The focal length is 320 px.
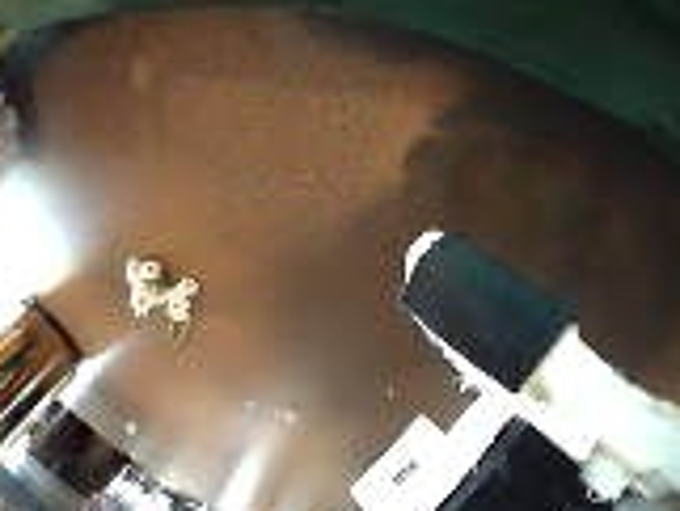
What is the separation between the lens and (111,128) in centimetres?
10.4

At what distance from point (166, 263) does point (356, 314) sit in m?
0.087

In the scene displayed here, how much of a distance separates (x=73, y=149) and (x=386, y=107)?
0.441 feet

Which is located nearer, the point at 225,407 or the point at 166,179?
the point at 166,179

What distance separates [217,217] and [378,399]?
10.1 cm

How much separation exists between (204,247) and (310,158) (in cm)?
5.8

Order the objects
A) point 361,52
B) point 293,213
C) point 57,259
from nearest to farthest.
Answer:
point 361,52 → point 293,213 → point 57,259

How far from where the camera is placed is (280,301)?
4.80 inches

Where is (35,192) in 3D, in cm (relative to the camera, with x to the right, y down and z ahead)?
(-17.3, -4.8, 13.7)

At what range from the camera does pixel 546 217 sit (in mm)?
80

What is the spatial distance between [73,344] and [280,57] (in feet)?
0.976

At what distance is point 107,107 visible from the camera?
3.94 inches

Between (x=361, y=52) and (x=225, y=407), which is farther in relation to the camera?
(x=225, y=407)

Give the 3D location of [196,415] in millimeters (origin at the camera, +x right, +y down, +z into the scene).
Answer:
(-108, 119, 204)

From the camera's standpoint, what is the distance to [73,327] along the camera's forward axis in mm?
205

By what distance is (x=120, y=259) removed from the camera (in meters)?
0.140

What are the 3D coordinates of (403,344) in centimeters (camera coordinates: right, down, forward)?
(2.4, 3.2, 11.4)

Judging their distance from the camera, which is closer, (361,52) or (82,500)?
(361,52)

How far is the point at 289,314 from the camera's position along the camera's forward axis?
124mm

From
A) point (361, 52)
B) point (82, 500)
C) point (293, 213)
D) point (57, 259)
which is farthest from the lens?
point (82, 500)

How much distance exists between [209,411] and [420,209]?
194 mm

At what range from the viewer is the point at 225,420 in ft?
0.621

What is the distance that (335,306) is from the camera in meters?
0.115
